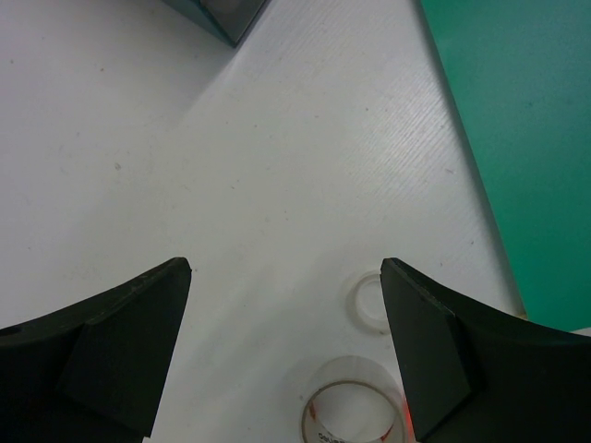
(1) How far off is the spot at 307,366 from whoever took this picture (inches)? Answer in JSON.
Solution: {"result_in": 12.5}
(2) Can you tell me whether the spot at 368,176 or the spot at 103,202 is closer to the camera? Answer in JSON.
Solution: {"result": "spot at 368,176"}
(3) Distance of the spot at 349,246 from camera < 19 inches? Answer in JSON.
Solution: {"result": true}
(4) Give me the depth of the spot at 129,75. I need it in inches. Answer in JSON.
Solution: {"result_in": 13.8}
